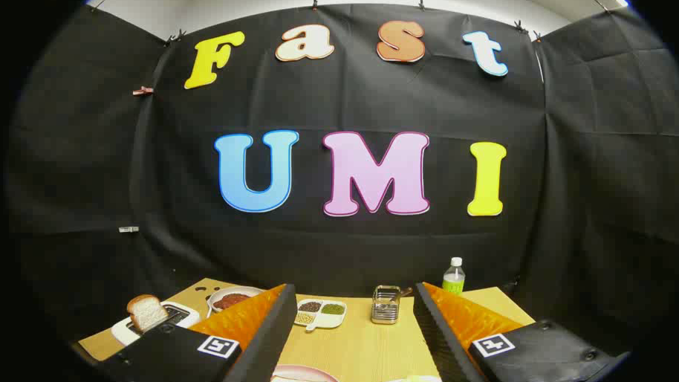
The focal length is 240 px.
Measured from the camera, the white cap at [457, 261] is 57.2 cm away.
The photo places pixel [428, 352] at a depth of 42.0 cm.
As for the wooden table at [361, 358] and pixel [255, 108], the farther away is pixel [255, 108].
Going straight from pixel [428, 352] to pixel [423, 149] covers 71.1 cm.
The Euclidean distance from pixel [463, 195] to the wooden table at [361, 358] measures 68.4 cm.
